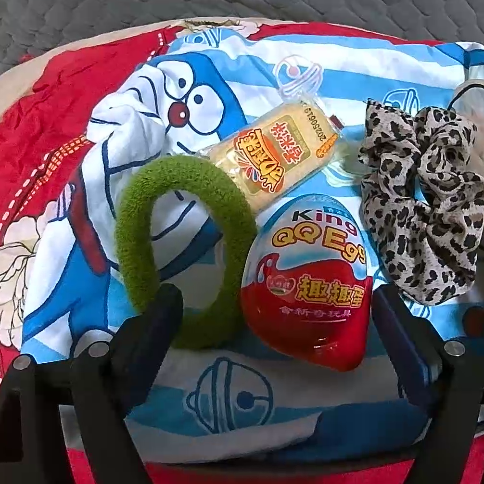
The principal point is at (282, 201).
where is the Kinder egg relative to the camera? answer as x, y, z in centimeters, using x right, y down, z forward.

(0.9, 2.6, 9.7)

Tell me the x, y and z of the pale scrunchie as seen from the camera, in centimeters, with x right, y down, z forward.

(6.7, 1.7, 12.3)

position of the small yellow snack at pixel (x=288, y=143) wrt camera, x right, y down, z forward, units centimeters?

(0.4, -3.5, 15.4)

